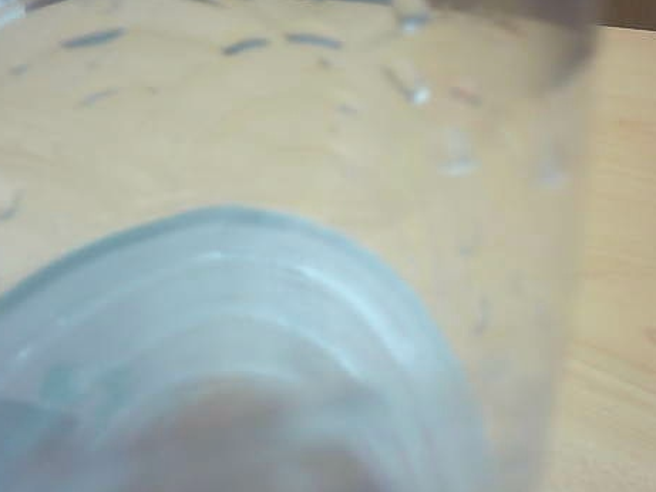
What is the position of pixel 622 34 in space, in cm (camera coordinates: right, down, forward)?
(25.6, -18.4, 57.4)

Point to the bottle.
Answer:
[272, 330]

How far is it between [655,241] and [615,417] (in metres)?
0.118

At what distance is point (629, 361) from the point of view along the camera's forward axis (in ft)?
0.790

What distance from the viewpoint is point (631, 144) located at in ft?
1.287

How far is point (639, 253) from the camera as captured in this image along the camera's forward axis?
0.298m

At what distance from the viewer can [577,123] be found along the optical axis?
0.427 meters

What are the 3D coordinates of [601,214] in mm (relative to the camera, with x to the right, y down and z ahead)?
(136, -16, 328)

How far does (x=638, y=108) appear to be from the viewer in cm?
43.6

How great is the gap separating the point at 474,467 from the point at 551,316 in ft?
0.279

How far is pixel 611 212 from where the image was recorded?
0.327 metres

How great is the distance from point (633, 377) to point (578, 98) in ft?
0.913

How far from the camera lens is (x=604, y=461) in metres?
0.205

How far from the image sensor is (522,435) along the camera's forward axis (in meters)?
0.216
